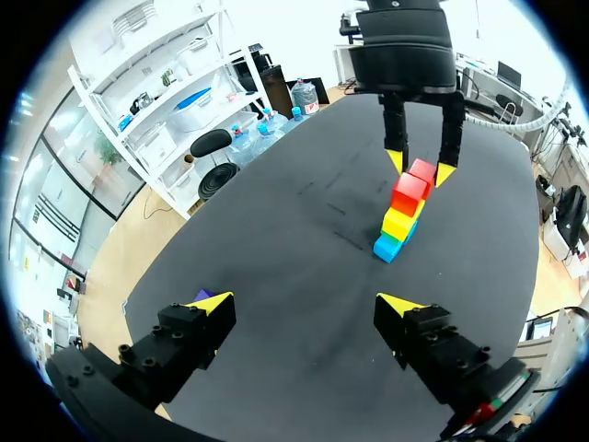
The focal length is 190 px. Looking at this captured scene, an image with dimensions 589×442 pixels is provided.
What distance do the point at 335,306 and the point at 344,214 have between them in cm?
14.7

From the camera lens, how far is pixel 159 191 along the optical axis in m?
1.118

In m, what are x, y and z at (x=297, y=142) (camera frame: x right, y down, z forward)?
(-0.014, -0.205, 0.449)

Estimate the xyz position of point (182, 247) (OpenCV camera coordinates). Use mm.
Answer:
(-259, 47, 356)

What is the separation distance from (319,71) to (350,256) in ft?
9.149

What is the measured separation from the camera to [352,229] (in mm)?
294

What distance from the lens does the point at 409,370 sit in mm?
167

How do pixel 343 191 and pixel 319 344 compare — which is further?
pixel 343 191

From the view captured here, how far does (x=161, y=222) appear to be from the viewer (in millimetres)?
1571

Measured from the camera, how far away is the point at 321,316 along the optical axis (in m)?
0.238

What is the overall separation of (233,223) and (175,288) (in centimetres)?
18.2

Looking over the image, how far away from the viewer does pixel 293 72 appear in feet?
6.023

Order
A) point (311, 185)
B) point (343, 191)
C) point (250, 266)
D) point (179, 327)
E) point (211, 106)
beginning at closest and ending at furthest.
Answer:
point (179, 327) → point (250, 266) → point (343, 191) → point (311, 185) → point (211, 106)

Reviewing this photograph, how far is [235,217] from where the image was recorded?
0.363 meters

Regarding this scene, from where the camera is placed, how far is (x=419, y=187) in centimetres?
16.9

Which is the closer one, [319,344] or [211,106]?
[319,344]

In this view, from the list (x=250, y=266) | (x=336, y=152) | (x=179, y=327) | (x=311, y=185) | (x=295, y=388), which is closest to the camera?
(x=179, y=327)

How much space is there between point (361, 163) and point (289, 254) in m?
0.229

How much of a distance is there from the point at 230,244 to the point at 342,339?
24.4 centimetres

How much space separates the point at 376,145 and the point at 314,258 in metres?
0.287

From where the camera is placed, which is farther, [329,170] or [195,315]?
[329,170]

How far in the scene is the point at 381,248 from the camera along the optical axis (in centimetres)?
24.1

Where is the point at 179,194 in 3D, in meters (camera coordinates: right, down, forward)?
(-0.972, -0.239, 1.292)
